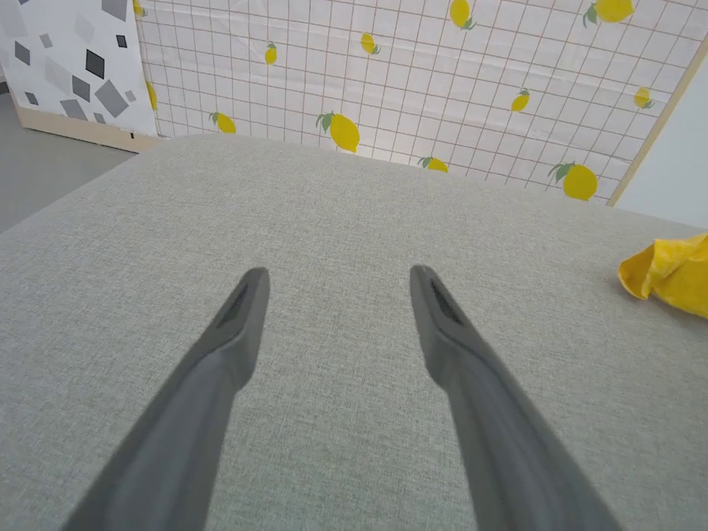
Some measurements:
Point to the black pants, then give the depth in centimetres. can't see any black pants
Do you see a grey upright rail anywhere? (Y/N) N
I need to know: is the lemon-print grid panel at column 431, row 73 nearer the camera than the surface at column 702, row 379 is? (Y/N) N
